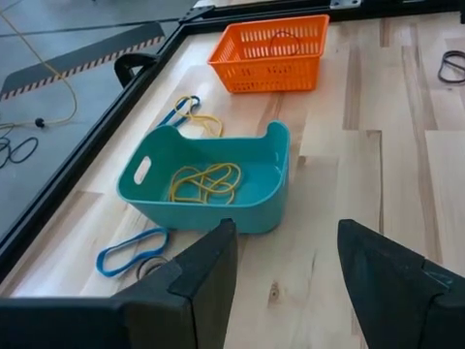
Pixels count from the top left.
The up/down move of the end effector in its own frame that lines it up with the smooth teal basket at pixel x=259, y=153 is 34 mm down.
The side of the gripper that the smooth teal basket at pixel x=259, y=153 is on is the left.
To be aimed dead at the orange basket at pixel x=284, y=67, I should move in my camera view up.
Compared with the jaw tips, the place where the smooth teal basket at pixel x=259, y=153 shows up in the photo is higher.
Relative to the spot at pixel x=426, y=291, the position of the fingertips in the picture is higher.
